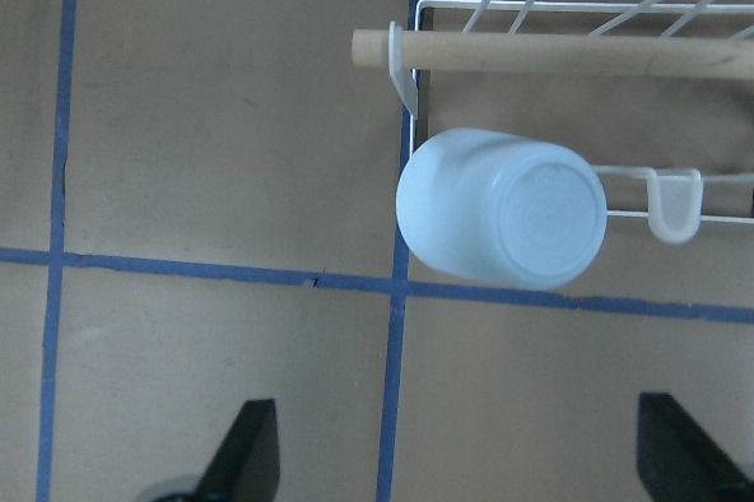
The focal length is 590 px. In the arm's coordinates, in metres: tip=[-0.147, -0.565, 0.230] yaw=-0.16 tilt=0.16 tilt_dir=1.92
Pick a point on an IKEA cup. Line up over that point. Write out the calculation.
IKEA cup: at (505, 209)
Spot straight below the gripper: (457, 299)
Error right in the image ≈ 0.020 m
Error up in the image ≈ 0.057 m
Image right, in the arm's axes = (cos(yaw), sin(yaw)) = (cos(-0.16), sin(-0.16)) = (0.987, -0.159)
Image up, in the arm's axes = (-sin(yaw), cos(yaw)) = (0.159, 0.987)
Move = error right * image right + error up * image up = 0.020 * (0.987, -0.159) + 0.057 * (0.159, 0.987) = (0.029, 0.053) m
New position = tip + move = (-0.147, -0.565) + (0.029, 0.053) = (-0.118, -0.512) m
Length of the move = sqrt(0.029^2 + 0.053^2) = 0.060 m
Lined up before moving (within 0.02 m)? 0.060 >= 0.02, so no
